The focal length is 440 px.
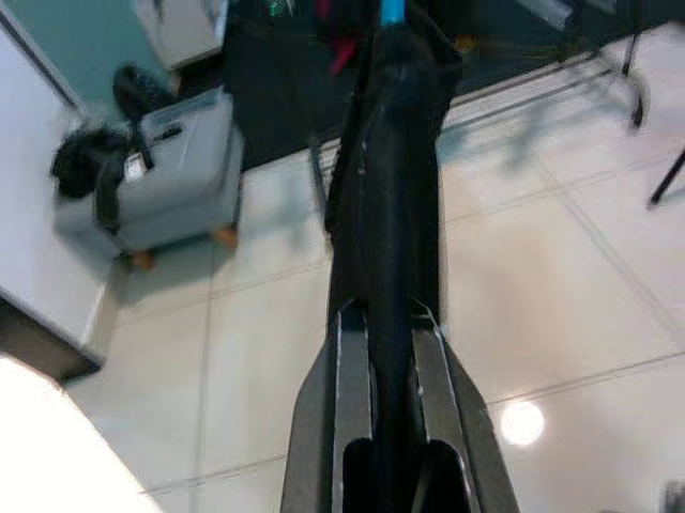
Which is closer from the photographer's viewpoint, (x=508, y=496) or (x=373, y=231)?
(x=508, y=496)

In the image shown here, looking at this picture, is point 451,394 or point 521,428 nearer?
point 451,394

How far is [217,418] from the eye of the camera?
1036 millimetres

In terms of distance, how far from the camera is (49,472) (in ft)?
3.433

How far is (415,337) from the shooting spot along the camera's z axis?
0.273ft

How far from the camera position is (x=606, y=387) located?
86.9 cm

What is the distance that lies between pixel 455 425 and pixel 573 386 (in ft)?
3.175

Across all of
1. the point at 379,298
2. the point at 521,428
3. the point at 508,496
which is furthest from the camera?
the point at 521,428

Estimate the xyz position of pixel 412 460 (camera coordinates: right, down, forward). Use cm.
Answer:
(1.0, 3.3, 7.0)

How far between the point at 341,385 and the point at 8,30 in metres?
1.687

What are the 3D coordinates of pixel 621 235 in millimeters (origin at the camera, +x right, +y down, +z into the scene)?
(683, -47, 1077)

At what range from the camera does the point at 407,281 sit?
0.091 meters

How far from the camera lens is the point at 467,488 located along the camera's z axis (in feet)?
0.200

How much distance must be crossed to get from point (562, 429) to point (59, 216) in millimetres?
1361

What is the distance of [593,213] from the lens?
1159mm

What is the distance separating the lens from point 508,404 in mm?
911

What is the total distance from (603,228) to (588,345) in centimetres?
34.9

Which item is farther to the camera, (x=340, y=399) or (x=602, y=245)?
(x=602, y=245)

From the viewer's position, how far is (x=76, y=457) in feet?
3.463

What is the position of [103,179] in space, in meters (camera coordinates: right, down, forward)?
(-0.653, -0.202, 1.153)

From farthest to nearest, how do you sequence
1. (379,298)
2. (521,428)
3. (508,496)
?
(521,428) → (379,298) → (508,496)

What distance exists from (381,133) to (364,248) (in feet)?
0.120
